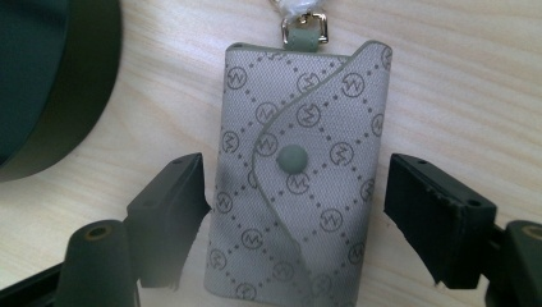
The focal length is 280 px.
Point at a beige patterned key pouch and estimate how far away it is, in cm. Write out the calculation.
Location: (303, 105)
Opposite edges: (218, 162), (374, 177)
Apparent span = √((374 - 218)² + (177 - 162)²) = 157 px
Physical span ≈ 5.9 cm
Distance = focal length × physical span / apparent span = 280 × 5.9 / 157 = 10.5 cm
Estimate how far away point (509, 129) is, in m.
0.117
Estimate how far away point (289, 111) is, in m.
0.097
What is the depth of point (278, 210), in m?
0.100
